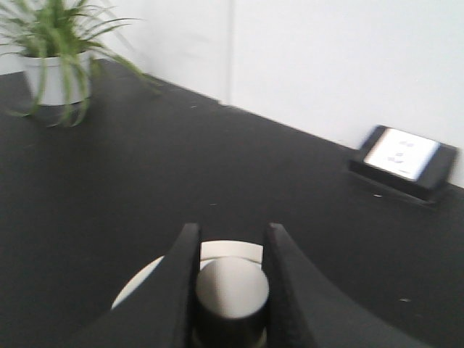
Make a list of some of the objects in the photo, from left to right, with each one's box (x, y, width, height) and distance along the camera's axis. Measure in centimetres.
- potted spider plant: [0, 0, 146, 126]; 87.2 cm
- white plate: [112, 240, 150, 69]; 16.2 cm
- black box: [349, 125, 108, 77]; 58.6 cm

